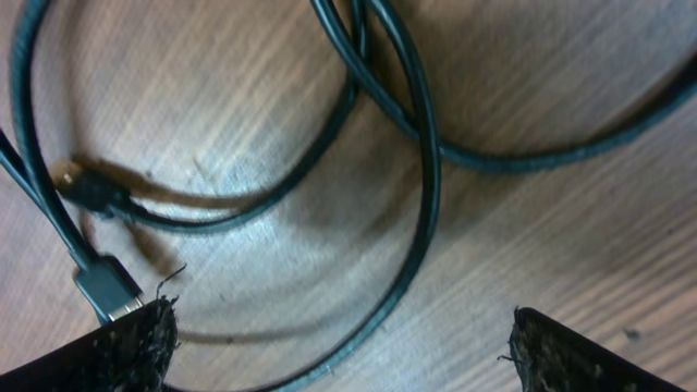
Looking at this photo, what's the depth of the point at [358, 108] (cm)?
Close to 11.8 cm.
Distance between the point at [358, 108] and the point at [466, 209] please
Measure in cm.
Somewhere around 5.1 cm.
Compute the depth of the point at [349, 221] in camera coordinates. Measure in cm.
About 13.2 cm.
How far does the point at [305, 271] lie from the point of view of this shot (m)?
I'd say 0.142 m.
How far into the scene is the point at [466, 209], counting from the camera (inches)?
Estimated at 4.9 in.
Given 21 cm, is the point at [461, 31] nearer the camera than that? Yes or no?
Yes
